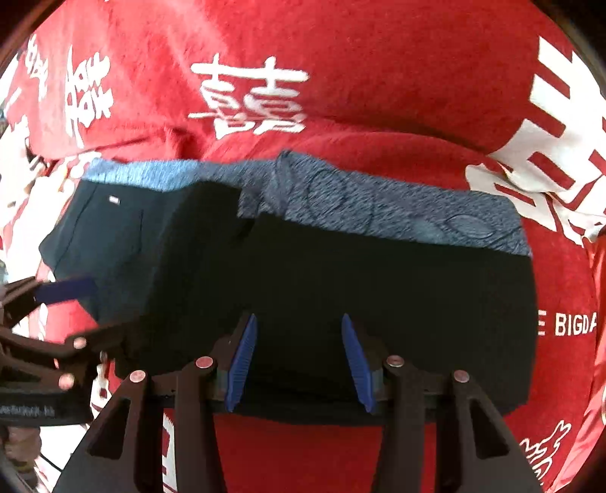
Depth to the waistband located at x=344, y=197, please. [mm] 135 millimetres
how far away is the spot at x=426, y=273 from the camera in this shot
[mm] 118 millimetres
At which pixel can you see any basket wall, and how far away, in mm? no basket wall in this image
